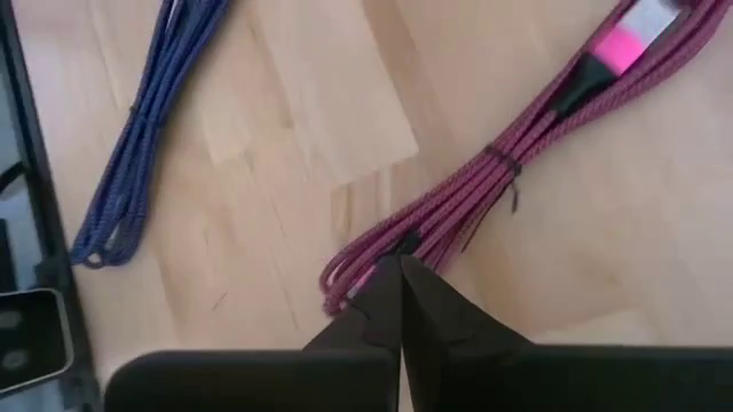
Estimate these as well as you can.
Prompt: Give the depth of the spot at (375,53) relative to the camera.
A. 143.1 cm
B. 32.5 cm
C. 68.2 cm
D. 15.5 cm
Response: D

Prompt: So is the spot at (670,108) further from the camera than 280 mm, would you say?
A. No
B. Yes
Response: A

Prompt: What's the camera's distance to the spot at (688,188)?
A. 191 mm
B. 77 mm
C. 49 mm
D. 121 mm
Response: D

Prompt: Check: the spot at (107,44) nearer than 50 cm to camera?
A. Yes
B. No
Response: A

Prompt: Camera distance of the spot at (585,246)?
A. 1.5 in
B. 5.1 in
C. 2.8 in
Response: B

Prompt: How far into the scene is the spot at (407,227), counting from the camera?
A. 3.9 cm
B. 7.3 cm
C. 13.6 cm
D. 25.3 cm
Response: C

